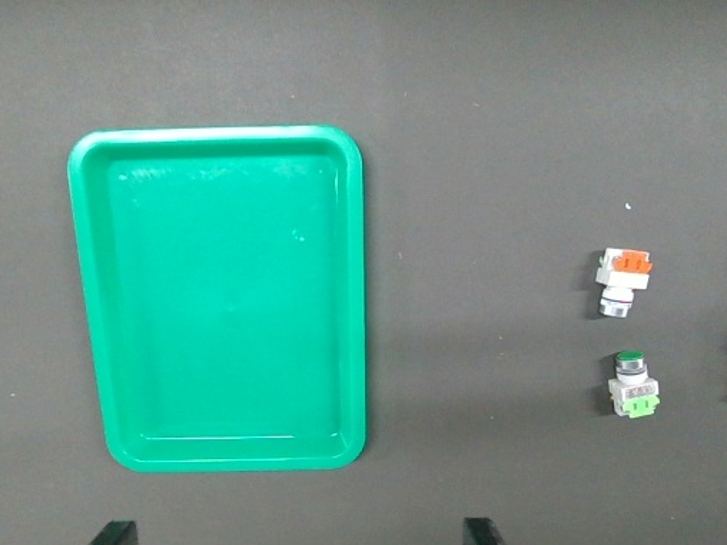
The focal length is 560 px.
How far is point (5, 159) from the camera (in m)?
0.514
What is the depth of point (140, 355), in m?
0.564
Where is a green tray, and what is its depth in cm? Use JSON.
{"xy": [226, 298], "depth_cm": 54.9}
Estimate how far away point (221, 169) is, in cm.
51.7
